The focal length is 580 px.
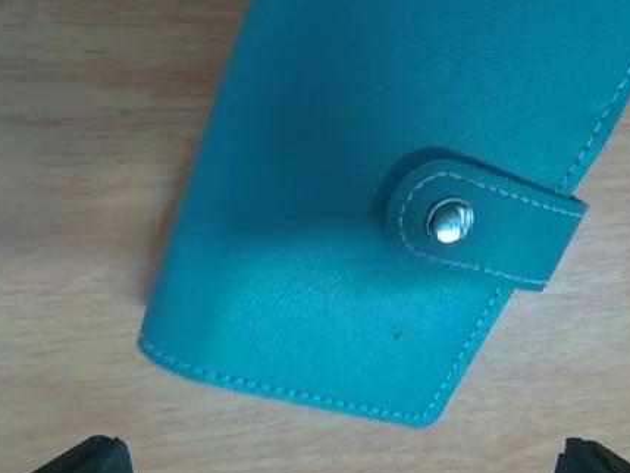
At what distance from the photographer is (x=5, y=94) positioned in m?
0.112

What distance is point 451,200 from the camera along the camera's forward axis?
10.6 centimetres

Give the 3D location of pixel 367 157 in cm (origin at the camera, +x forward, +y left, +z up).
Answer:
(10.5, -1.0, 1.4)

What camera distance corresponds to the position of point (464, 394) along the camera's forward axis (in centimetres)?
15.6

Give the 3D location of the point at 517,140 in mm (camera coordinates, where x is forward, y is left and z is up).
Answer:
(107, -38, 18)

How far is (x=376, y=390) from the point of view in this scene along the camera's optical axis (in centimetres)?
12.7

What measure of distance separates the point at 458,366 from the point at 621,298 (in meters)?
0.056

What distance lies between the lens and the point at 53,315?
0.131 meters

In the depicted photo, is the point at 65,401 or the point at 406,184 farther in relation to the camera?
the point at 65,401

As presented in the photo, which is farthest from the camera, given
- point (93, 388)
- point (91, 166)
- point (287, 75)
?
point (93, 388)

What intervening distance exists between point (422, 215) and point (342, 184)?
0.016 m

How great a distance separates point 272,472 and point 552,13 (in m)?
0.131

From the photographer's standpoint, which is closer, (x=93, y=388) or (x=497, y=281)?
(x=497, y=281)

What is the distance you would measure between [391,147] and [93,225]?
0.065m

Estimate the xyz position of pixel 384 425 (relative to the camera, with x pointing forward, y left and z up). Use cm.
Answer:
(15.7, -1.9, -5.2)

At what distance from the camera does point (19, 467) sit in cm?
14.6

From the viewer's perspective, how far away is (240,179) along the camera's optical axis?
10.5 centimetres

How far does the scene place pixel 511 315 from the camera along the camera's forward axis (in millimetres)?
147

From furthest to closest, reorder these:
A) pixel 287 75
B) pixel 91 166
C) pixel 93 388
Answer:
pixel 93 388
pixel 91 166
pixel 287 75

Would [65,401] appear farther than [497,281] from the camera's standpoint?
Yes

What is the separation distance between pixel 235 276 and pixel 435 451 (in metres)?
0.090

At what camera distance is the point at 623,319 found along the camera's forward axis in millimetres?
153
